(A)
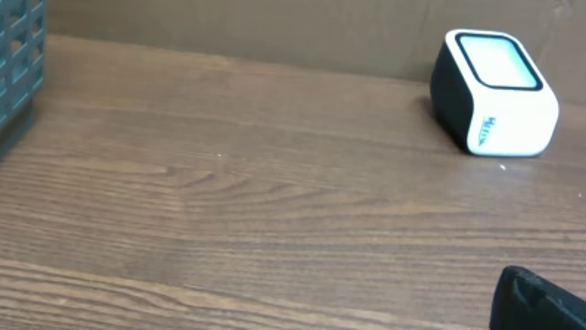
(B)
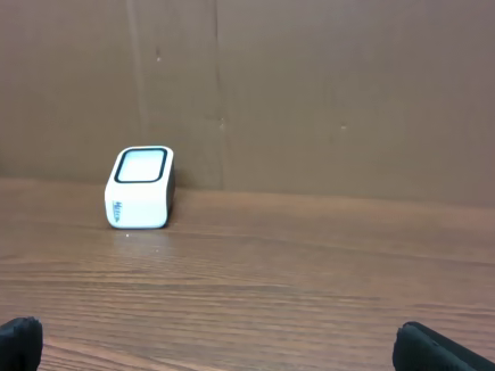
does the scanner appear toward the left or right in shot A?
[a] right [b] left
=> [a]
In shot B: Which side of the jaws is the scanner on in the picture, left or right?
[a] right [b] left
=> [b]
